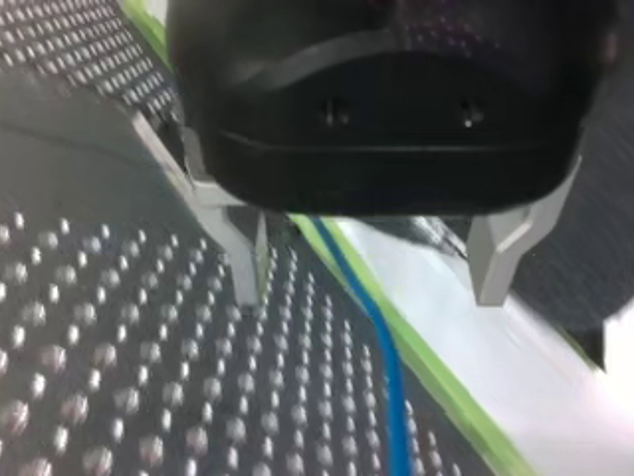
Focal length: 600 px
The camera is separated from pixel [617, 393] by 69cm.
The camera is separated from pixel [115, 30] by 51cm.
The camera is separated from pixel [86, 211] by 28cm.
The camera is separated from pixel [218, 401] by 24cm.
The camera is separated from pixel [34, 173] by 28cm.
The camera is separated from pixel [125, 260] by 27cm.
